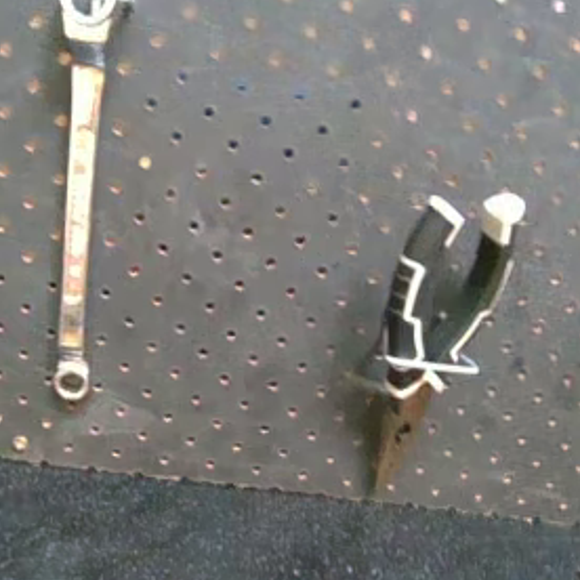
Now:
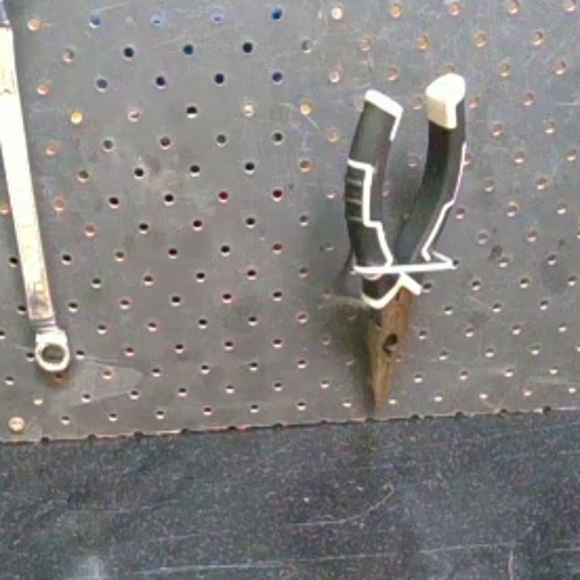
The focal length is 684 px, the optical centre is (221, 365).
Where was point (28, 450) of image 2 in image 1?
[26, 471]
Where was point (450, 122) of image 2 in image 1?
[503, 239]
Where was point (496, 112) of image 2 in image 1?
[542, 234]
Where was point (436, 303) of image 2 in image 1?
[450, 400]
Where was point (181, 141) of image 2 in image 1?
[241, 204]
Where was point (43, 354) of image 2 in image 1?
[61, 380]
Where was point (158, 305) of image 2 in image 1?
[185, 354]
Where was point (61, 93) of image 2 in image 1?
[136, 137]
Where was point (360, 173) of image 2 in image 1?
[410, 271]
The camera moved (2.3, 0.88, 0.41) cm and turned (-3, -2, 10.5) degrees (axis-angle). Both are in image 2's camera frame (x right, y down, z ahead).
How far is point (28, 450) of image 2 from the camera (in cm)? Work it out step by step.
Same point in image 1: (26, 471)
Lens distortion: small
Without the rotation = (26, 471) rotated by (3, 2, -10.5) degrees = (72, 465)
Parallax in x = 72 − 28 = 44 px
Pixels from centre = 72 − 221 = -149 px
Depth = (focal length × move right − pixels from centre × move ahead) ÷ parallax = (684 × 2.3 − (-149) × 0.41) ÷ 44 = (1573.2 − (-61.09)) ÷ 44 = 1634.29 ÷ 44 = 37.1 cm
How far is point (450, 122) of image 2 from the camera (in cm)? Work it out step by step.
Same point in image 1: (503, 239)
Lens distortion: small
Without the rotation = (503, 239) rotated by (3, 2, -10.5) degrees = (503, 146)
Parallax in x = 503 − 450 = 53 px
Pixels from centre = 503 − 221 = 282 px
Depth = (focal length × move right − pixels from centre × move ahead) ÷ parallax = (684 × 2.3 − 282 × 0.41) ÷ 53 = (1573.2 − 115.62) ÷ 53 = 1457.58 ÷ 53 = 27.5 cm
